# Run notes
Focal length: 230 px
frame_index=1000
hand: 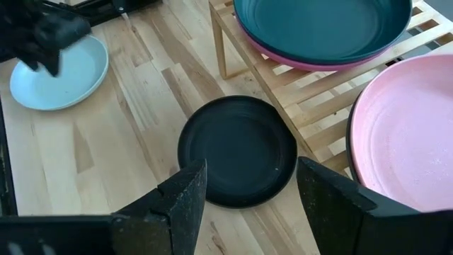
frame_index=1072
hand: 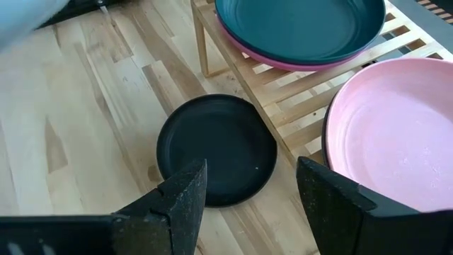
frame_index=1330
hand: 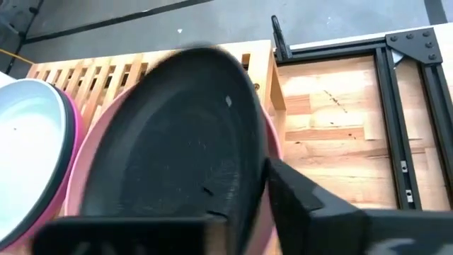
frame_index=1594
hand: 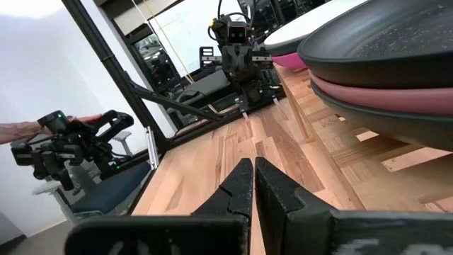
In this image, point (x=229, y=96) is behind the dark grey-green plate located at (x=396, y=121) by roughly 1050 mm.
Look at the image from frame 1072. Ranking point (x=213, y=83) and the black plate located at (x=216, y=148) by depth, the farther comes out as point (x=213, y=83).
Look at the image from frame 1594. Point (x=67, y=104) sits 2641 mm from the camera.
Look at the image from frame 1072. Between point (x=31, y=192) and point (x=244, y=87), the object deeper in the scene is point (x=31, y=192).
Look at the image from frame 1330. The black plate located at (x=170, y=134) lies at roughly 196 mm from the camera.
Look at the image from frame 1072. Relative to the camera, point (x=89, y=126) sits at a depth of 421 mm.
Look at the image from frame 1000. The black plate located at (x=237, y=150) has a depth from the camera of 404 mm.
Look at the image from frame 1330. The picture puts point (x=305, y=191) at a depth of 71 mm.
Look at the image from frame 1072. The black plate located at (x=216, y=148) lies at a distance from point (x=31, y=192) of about 305 mm.
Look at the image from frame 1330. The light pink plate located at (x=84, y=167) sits 223 mm from the camera.
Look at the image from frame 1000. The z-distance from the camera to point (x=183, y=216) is 69 mm.
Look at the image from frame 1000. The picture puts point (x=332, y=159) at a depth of 220 mm.
